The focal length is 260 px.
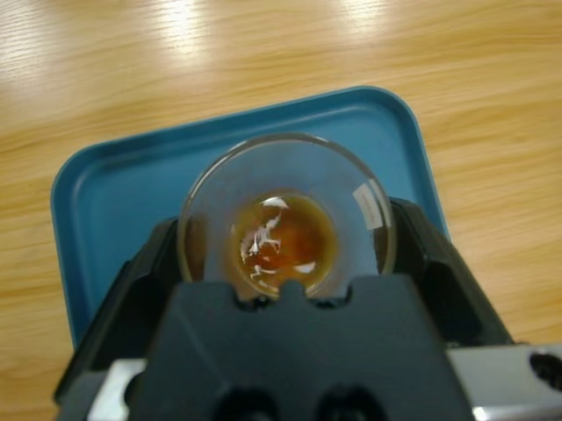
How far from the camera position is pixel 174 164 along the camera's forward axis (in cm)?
17.9

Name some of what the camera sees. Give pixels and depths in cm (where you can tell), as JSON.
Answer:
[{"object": "tray", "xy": [114, 202], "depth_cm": 17.9}, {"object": "small clear glass", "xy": [290, 175]}]

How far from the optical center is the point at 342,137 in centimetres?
17.8

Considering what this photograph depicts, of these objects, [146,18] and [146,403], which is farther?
[146,18]

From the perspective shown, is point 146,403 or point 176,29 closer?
point 146,403

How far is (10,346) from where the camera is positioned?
0.173m

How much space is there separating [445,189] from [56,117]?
279 mm

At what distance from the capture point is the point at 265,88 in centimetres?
18.3

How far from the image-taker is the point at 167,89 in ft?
0.605

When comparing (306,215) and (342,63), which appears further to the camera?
(342,63)

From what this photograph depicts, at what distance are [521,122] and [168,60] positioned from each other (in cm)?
25.4

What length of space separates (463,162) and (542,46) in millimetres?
114

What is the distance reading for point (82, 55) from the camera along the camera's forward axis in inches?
7.40

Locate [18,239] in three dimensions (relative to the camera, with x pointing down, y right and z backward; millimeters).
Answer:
(9, -189, -178)

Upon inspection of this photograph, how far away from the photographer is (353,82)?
18.3 cm

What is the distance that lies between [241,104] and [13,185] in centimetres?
17.4

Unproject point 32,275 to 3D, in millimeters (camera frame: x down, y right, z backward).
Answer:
(34, -176, -176)

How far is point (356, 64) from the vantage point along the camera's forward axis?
0.602 feet
